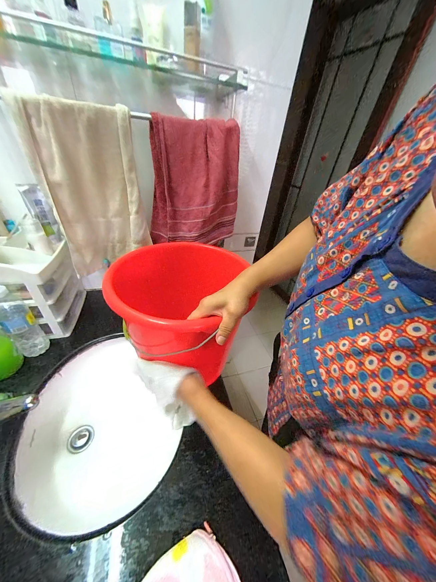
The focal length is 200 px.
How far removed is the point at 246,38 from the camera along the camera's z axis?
619mm

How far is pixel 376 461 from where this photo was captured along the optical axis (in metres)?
0.127

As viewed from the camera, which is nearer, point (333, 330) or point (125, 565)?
point (333, 330)

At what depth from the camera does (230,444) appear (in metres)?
0.291

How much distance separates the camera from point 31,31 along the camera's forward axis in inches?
15.79

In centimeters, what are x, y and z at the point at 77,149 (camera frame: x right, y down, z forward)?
(-32.7, -33.0, 45.8)

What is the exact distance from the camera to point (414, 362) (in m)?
0.126

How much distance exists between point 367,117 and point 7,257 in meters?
1.826

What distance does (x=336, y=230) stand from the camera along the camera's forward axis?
260 millimetres

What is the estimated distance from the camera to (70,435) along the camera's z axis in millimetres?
537

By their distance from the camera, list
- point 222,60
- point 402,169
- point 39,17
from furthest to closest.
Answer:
1. point 222,60
2. point 39,17
3. point 402,169

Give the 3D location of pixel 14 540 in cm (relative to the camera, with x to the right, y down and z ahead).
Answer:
(-32.1, 39.3, 31.0)

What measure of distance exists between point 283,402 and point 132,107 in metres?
0.970

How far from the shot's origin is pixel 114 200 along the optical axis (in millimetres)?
567

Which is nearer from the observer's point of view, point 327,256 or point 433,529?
point 433,529

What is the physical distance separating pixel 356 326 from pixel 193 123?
567mm

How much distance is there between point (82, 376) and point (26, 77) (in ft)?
2.917

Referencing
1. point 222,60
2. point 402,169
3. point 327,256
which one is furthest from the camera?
point 222,60

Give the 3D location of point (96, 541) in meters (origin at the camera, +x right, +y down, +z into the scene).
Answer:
(-0.195, 0.400, 0.315)

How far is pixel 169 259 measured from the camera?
54.2 cm

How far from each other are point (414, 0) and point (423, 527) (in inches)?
69.62

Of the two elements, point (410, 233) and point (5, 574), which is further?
point (5, 574)

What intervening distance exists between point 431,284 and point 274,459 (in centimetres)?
27.5
